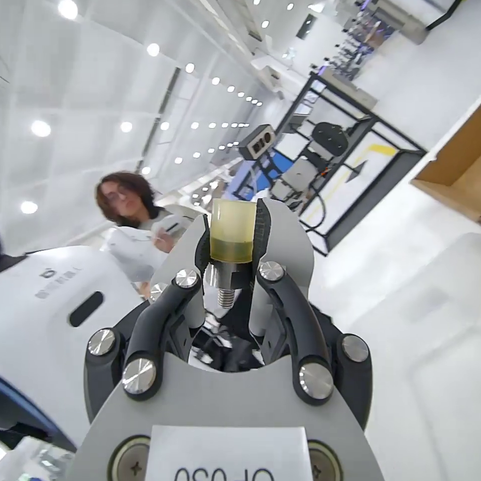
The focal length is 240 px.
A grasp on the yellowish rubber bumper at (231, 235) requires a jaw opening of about 21 mm.
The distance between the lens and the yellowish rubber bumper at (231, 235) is 115 mm.
